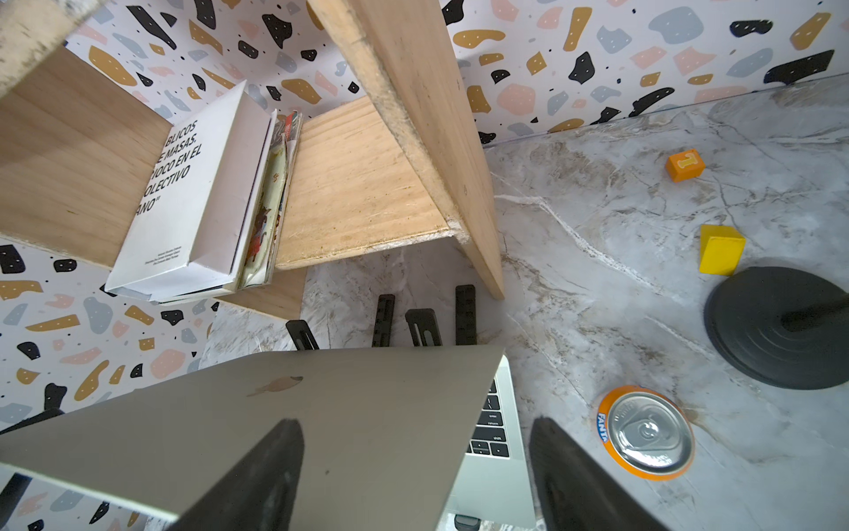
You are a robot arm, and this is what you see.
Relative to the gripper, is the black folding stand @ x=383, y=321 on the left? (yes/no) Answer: Yes
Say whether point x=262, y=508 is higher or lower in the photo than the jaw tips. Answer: Lower
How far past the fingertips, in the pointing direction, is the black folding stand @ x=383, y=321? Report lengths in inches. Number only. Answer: 13.0
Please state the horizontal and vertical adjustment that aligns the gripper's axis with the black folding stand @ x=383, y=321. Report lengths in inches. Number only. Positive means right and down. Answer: -2.4, 8.1
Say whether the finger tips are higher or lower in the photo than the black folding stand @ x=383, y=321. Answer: Lower
